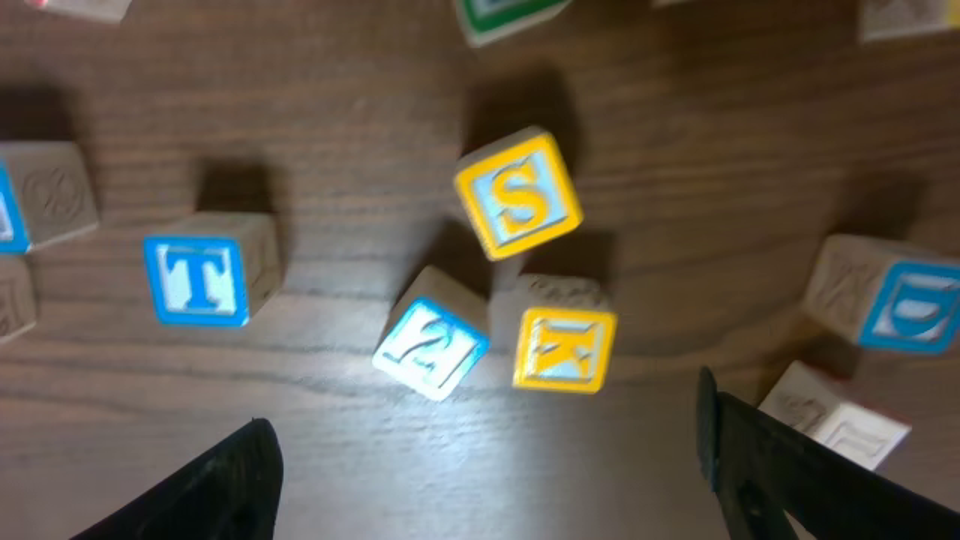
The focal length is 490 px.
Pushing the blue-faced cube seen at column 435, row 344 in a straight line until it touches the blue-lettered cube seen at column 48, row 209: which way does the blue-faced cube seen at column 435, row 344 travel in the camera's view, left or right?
Left

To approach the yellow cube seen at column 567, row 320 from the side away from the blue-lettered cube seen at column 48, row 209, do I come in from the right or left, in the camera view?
Right

